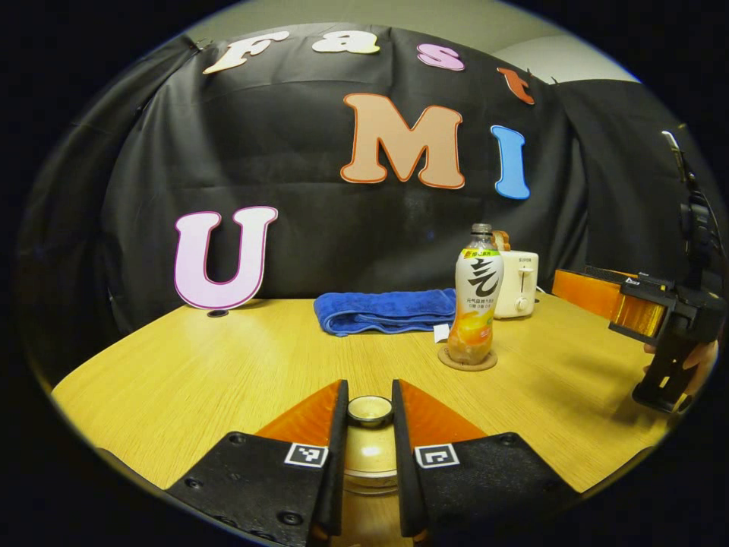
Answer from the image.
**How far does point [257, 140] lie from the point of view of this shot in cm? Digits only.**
52.5

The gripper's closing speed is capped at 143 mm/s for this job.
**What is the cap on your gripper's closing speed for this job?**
My gripper's closing speed is capped at 143 mm/s.

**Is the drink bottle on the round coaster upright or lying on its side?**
Upright

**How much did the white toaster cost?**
I can't tell what the toaster cost from this picture.

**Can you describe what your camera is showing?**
A gripper with orange and black fingers is at a wooden table holding a blue towel, a drink bottle on a coaster and a white toaster, with colourful letters on a black curtain behind and another gripper on the right.

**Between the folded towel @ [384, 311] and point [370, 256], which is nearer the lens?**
folded towel @ [384, 311]

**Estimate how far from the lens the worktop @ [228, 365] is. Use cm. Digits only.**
27.9

